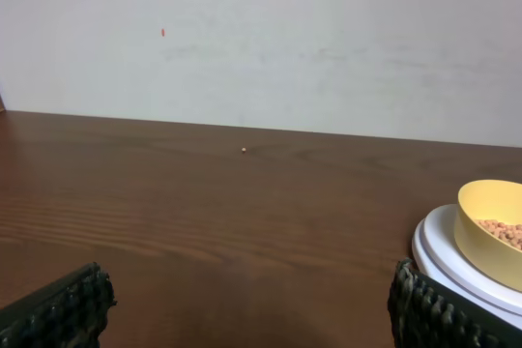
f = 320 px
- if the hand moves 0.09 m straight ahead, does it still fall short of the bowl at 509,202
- yes
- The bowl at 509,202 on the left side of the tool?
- no
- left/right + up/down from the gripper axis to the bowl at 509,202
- right 0.258 m, then down 0.090 m
